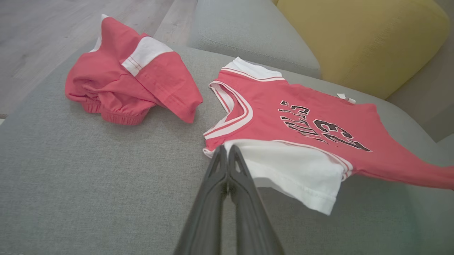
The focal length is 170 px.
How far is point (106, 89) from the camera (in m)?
0.23
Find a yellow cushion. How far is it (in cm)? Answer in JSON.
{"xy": [374, 39], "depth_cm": 58.9}
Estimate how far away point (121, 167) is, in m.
0.22
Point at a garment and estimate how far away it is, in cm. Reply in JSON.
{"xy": [128, 77], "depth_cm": 23.9}
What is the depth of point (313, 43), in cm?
87.1
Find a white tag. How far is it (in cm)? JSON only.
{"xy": [341, 96], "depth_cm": 49.1}
